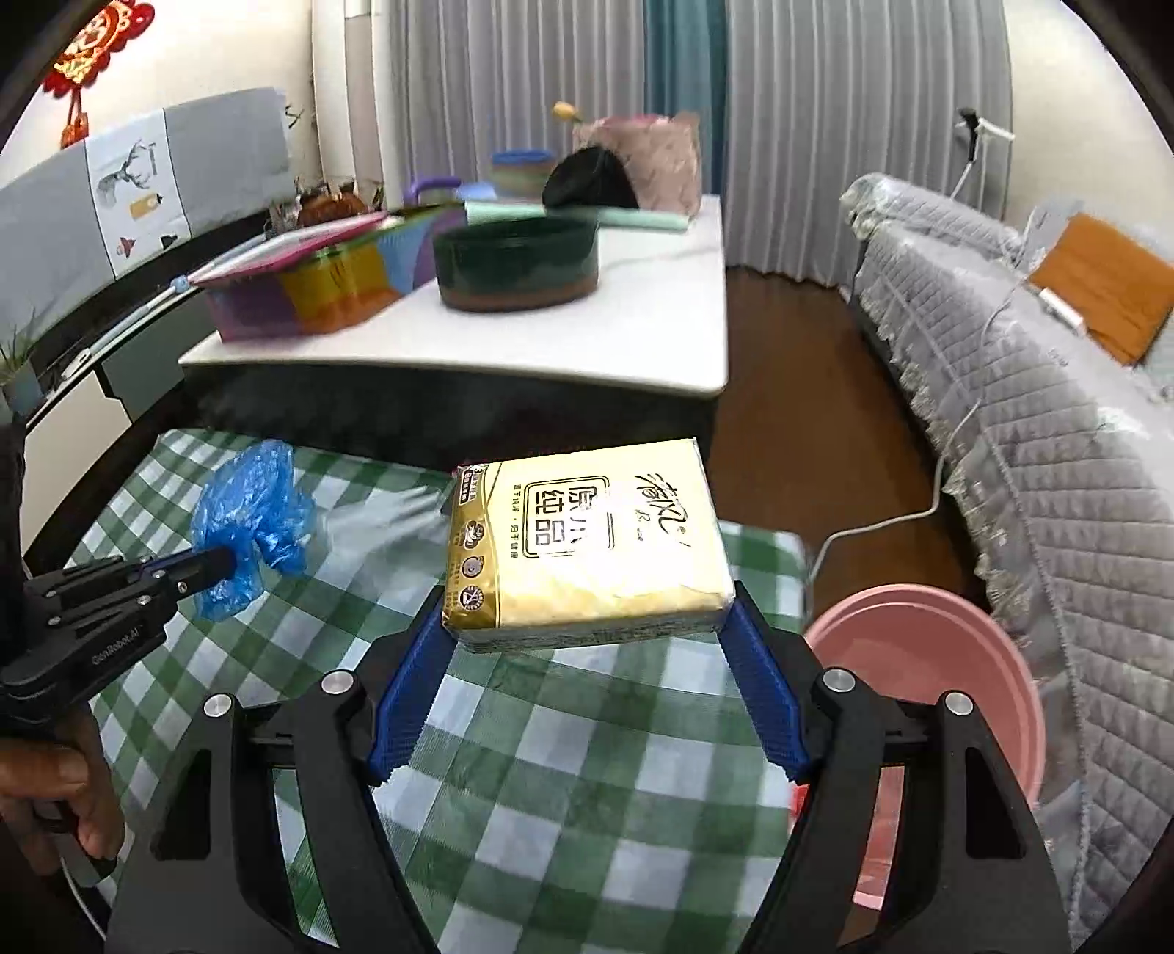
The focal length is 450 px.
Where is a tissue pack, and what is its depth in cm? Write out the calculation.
Location: (587, 539)
Endpoints: (447, 566), (718, 532)
Size in the image = sqrt((718 - 447)^2 + (566 - 532)^2) = 273 px
Real size: about 6.9 cm
Distance from the camera = focal length * real size / size in the image = 450 * 6.9 / 273 = 11.4 cm
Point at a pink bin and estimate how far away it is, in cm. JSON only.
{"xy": [930, 638], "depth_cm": 28.7}
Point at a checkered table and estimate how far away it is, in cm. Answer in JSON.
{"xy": [587, 770], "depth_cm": 18.6}
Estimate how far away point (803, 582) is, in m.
0.270
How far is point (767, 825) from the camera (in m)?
0.154
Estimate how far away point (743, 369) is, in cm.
113.3
